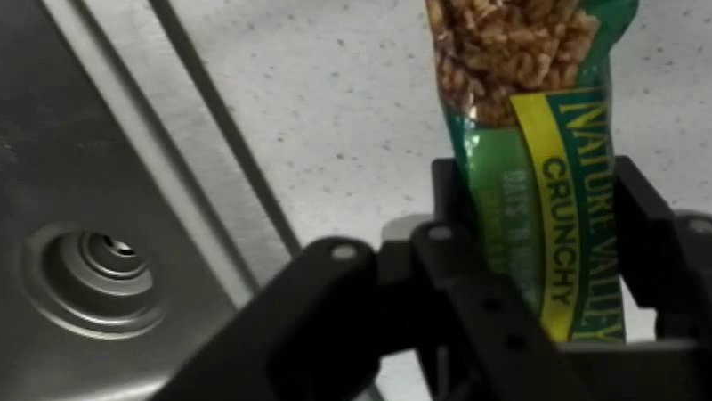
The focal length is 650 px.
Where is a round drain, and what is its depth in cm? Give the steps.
Pixel: (90, 283)
Opposite edges: (24, 269), (158, 297)
Apparent size = √((158 − 24)² + (297 − 269)²) = 137 px
True size ≈ 10.3 cm
Depth = focal length × true size ÷ apparent size = 650 × 10.3 ÷ 137 = 48.9 cm
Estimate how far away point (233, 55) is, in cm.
27.0
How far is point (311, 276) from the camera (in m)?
0.112
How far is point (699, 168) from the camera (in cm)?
29.3
